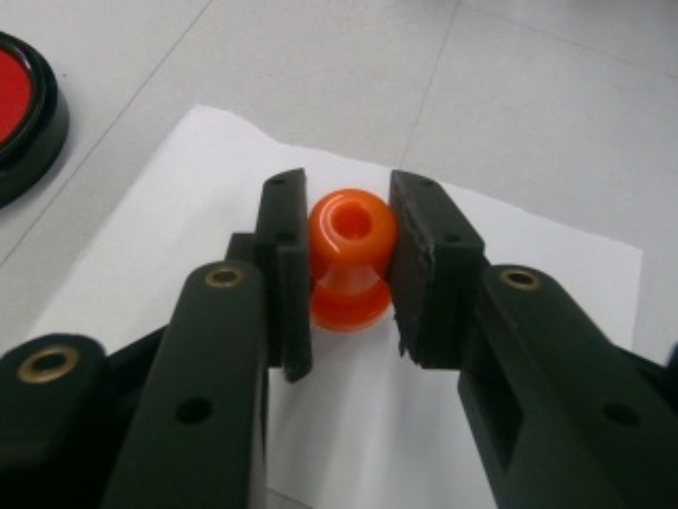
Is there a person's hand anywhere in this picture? No, none visible.
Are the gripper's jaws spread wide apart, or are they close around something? The jaws are close around a shiny orange object between them.
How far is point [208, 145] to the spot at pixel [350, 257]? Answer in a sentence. That's roughly 7.6 centimetres.
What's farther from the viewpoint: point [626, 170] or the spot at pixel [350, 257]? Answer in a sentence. Point [626, 170] is the more distant one.
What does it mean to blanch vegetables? Boil them briefly, then cool them quickly in ice water.
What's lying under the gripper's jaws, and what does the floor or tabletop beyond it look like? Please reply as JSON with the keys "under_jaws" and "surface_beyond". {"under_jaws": "a white sheet that looks like paper", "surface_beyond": "light grey with thin dark lines"}
